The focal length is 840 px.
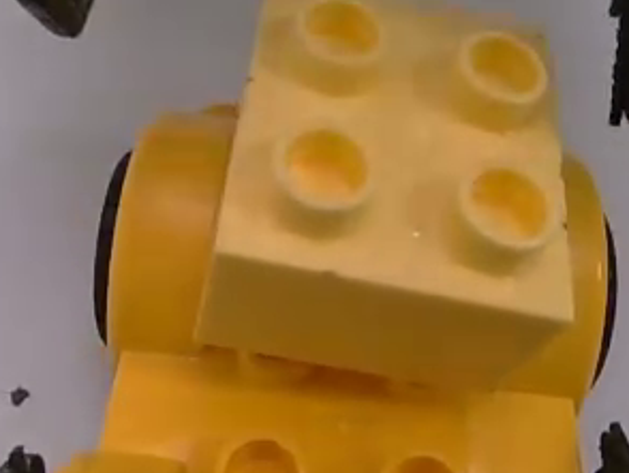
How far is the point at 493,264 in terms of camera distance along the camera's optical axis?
0.076 m

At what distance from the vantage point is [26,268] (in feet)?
0.400

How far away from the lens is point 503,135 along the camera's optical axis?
0.085 metres

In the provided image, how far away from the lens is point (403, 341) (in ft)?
0.265

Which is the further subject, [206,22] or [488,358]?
[206,22]

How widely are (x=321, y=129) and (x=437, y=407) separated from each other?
0.117 feet

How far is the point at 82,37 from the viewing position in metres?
0.153

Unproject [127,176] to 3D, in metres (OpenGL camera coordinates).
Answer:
(-0.021, 0.007, -0.094)

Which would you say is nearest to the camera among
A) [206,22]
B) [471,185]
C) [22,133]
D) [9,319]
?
[471,185]

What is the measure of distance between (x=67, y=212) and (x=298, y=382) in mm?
55

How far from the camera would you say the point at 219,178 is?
9.4cm

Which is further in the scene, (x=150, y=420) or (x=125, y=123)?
(x=125, y=123)

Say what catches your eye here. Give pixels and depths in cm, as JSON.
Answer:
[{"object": "pale yellow block", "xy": [384, 193], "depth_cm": 7.8}]

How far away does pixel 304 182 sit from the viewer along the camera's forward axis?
77 millimetres

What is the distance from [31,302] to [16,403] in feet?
0.051

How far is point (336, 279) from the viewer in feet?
0.241

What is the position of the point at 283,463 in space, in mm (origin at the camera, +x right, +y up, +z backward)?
(-3, -23, -87)
